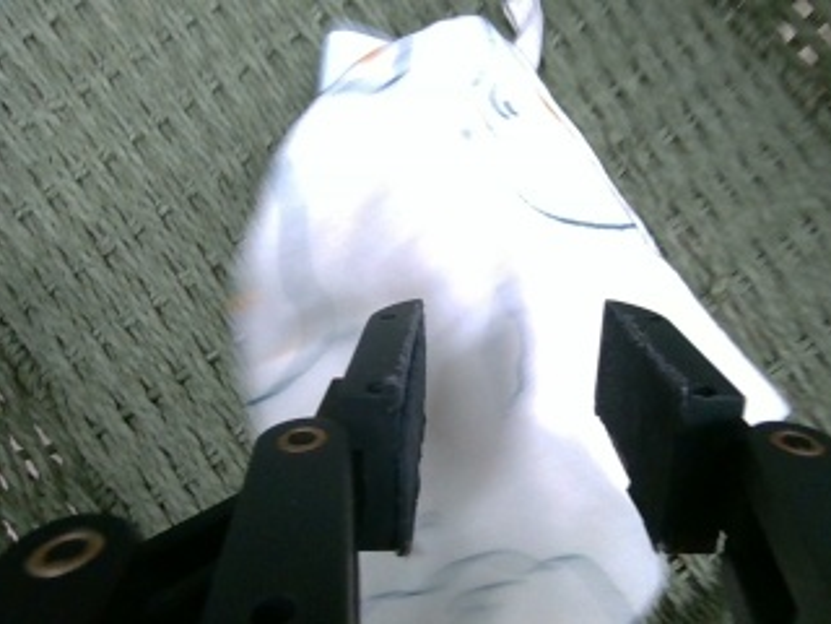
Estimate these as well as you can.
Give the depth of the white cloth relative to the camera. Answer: Around 172 millimeters.
